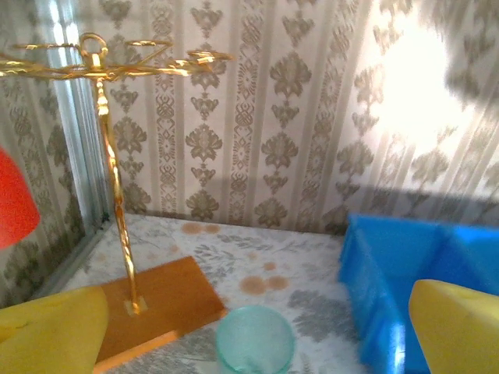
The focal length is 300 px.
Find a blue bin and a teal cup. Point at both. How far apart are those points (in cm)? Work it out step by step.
Blue bin: at (388, 253), depth ≈ 49.9 cm
Teal cup: at (255, 338), depth ≈ 31.0 cm
Offset in the image plane ≈ 22.7 cm
Depth offset = 49.9 − 31.0 = 18.9 cm
Total distance = √(offset in the image plane² + depth offset²) = √(22.7² + 18.9²) = 29.5 cm
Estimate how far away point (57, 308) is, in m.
0.076
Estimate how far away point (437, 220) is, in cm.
61.9
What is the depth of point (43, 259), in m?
0.497
